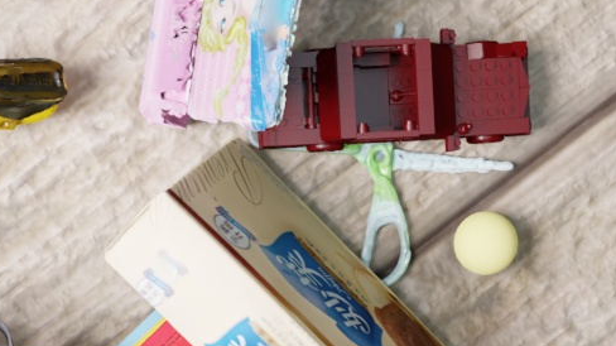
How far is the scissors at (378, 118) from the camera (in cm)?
73.9
